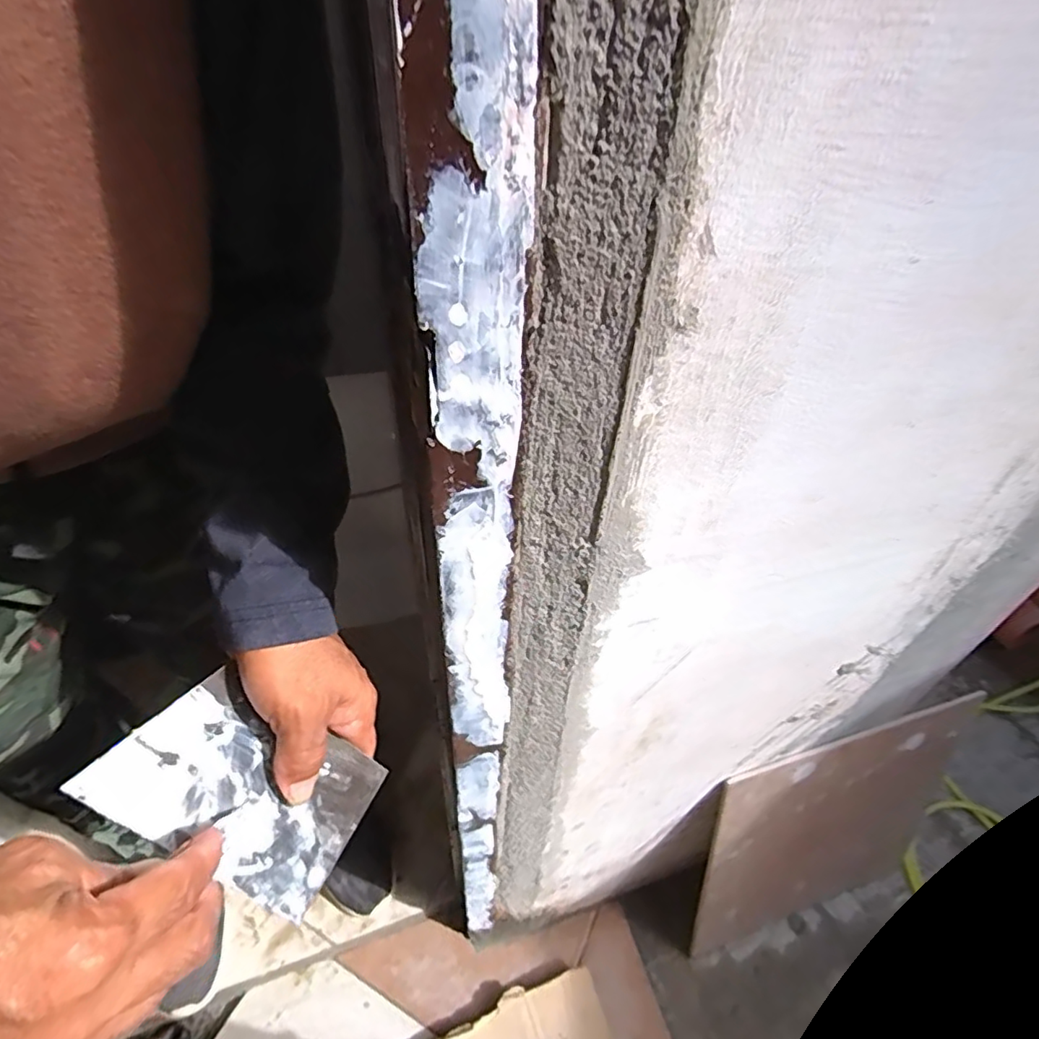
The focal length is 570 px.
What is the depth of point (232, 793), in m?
0.318
